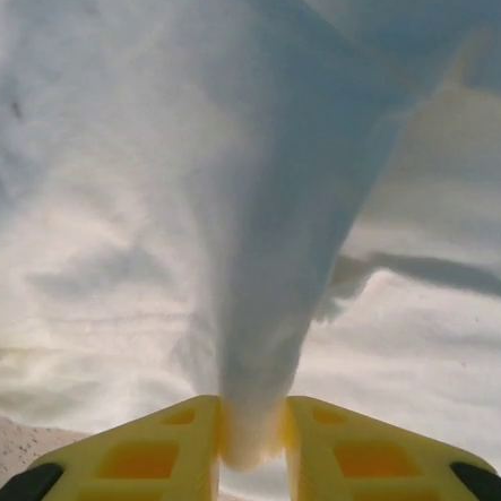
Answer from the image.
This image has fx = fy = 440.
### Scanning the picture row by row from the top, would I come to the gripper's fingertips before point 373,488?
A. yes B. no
A

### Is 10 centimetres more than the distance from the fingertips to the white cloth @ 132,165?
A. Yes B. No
A

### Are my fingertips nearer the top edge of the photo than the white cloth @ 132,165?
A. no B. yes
A

